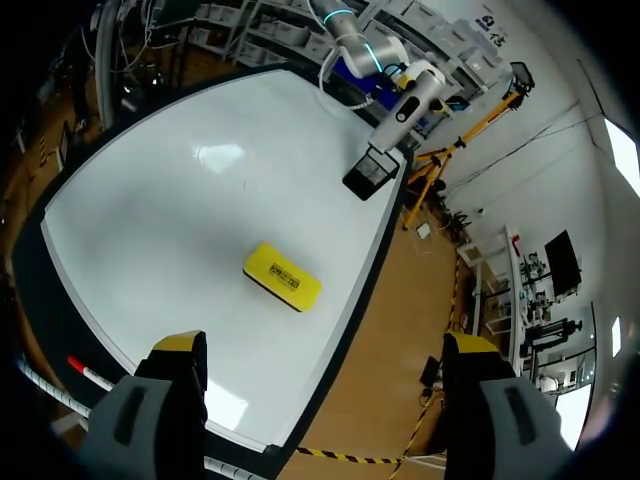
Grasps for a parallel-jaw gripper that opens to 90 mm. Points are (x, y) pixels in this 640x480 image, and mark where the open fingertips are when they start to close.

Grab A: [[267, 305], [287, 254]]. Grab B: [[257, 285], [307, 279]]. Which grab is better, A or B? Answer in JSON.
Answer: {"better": "A", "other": "too_narrow"}

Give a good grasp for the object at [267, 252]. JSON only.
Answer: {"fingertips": [[267, 304], [294, 260]]}

